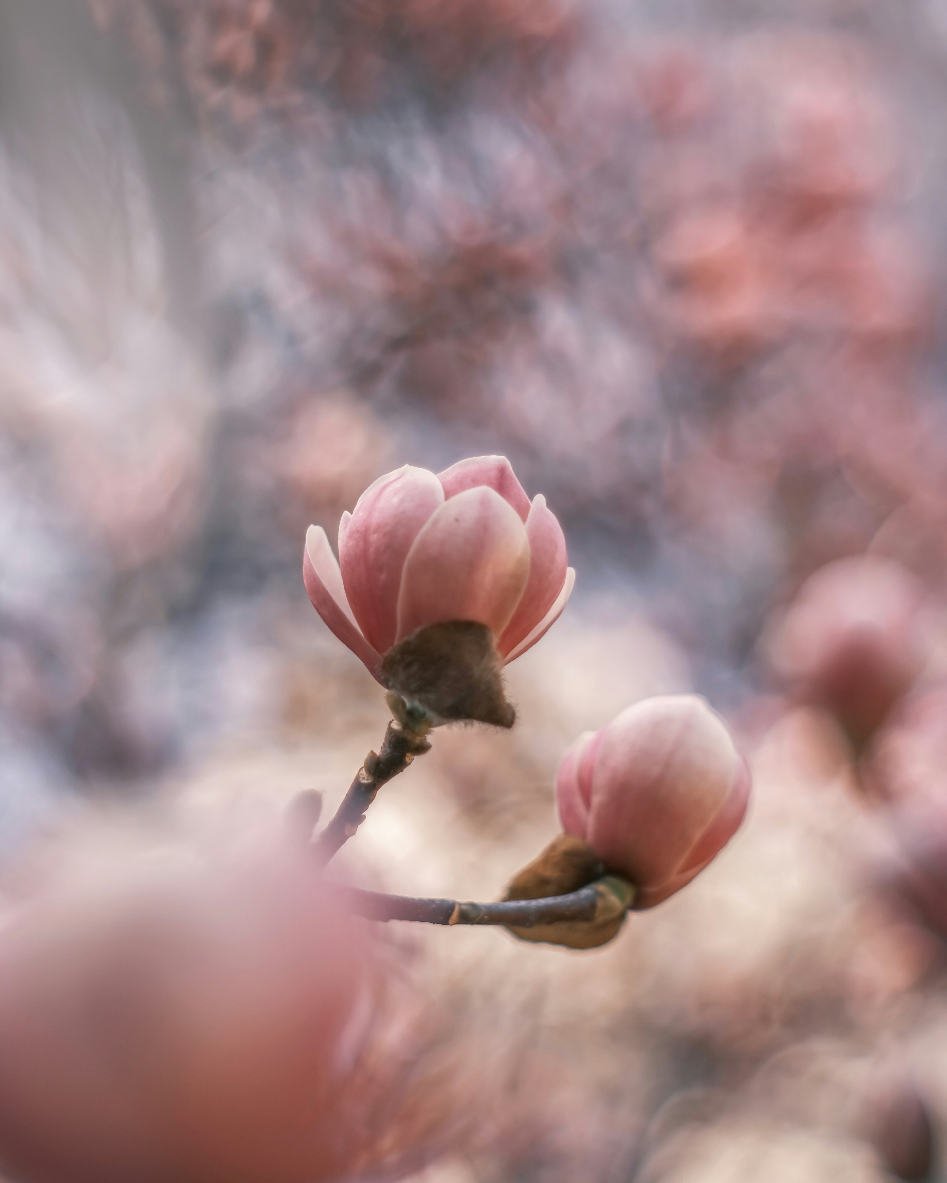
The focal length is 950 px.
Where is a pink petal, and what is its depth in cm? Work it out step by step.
Position in the image: (384, 548)
Opposite edges: (362, 631), (407, 465)
Size in the image = sqrt((407 - 362)**2 + (631 - 465)**2) = 172 px
True size ~ 4.0 cm
Depth = focal length * true size / size in the image = 950 * 4.0 / 172 = 22.1 cm
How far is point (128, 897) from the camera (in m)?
0.170
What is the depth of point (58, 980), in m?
0.161
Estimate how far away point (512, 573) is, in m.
0.216
